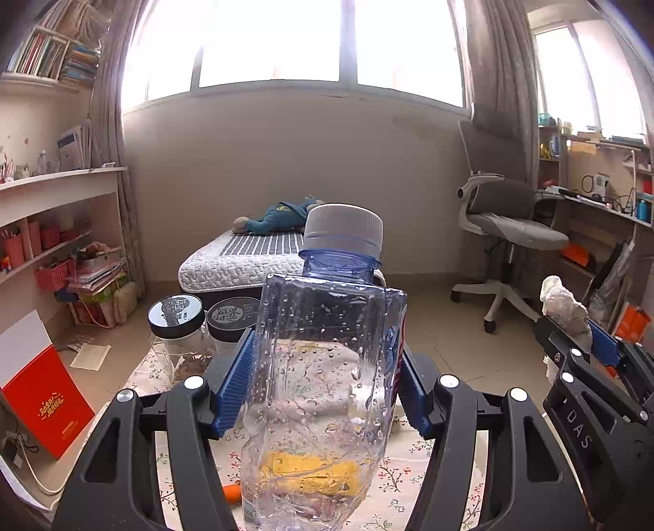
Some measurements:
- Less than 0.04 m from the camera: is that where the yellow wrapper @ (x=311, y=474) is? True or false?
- false
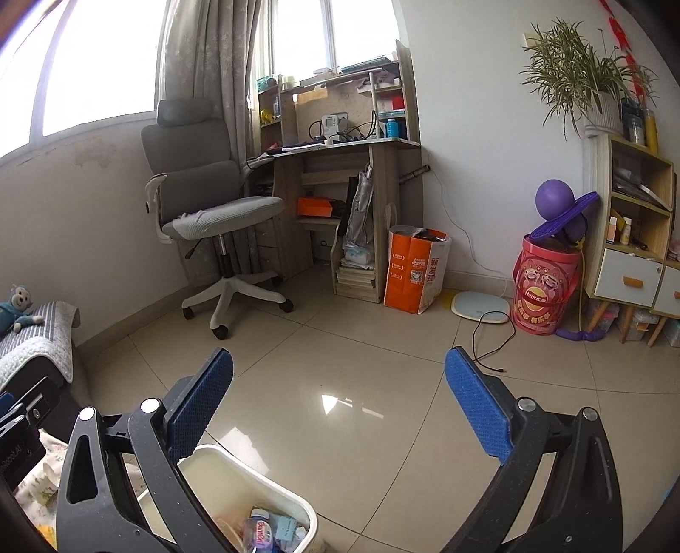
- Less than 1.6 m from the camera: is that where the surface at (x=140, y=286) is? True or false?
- true
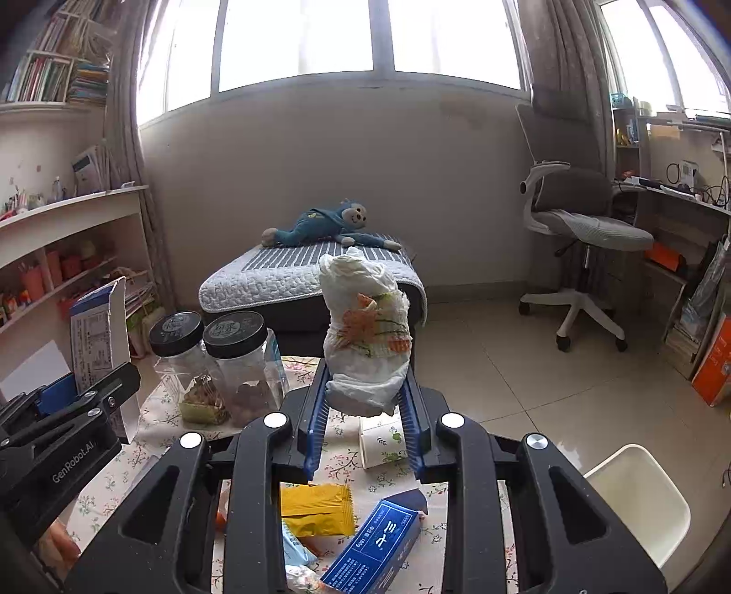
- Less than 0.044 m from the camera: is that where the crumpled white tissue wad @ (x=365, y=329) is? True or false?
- false
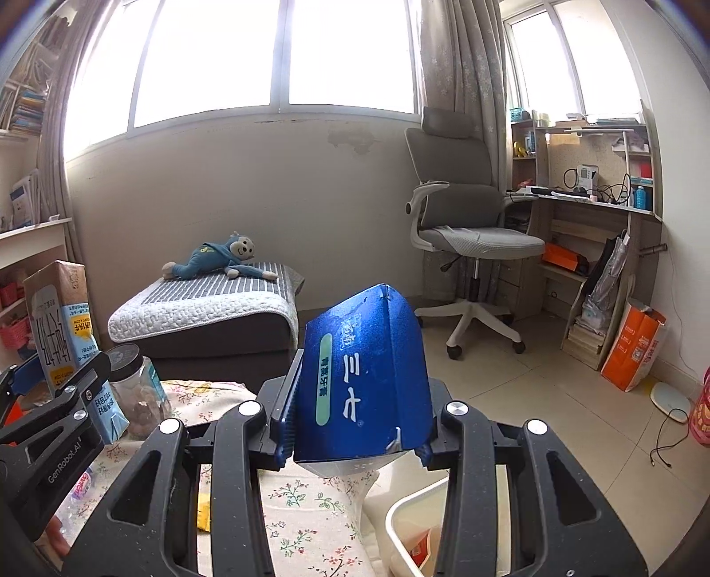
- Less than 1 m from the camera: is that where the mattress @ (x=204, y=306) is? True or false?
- true
